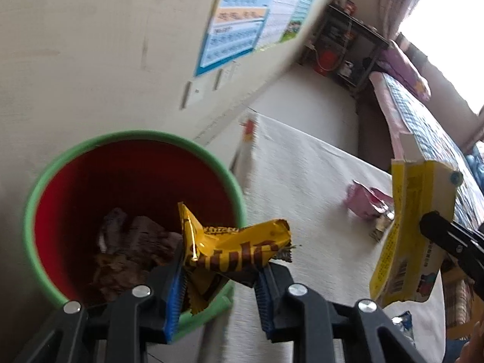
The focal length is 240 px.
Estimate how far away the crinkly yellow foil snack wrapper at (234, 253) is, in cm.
10.6
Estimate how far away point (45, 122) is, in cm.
24.4
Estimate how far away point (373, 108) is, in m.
1.426
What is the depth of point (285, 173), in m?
0.360
